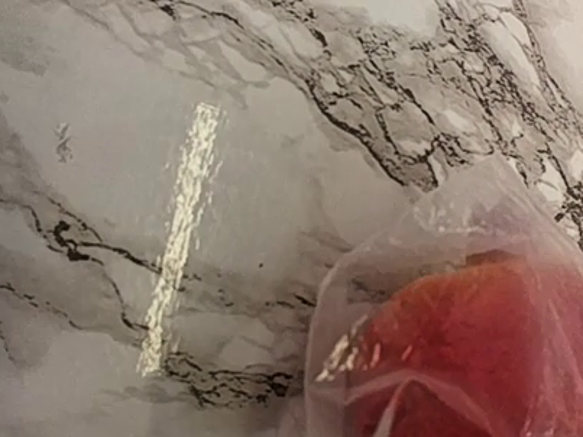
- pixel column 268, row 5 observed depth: 11.8cm
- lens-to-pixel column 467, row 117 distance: 14.7cm
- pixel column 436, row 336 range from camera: 9.6cm
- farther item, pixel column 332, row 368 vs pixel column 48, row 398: pixel column 332, row 368
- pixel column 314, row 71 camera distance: 12.3cm
